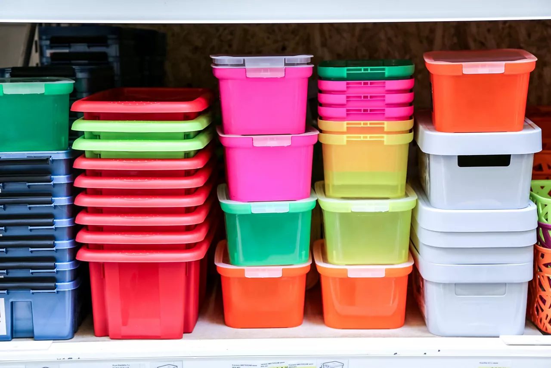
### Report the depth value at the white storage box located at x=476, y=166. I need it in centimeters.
182.4

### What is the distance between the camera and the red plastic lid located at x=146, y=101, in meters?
2.000

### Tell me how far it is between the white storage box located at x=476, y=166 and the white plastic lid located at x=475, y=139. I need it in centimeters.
8.4

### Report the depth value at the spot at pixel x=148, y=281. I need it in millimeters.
1831

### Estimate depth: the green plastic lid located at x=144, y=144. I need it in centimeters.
175.9

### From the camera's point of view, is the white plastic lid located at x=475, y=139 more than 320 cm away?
No.

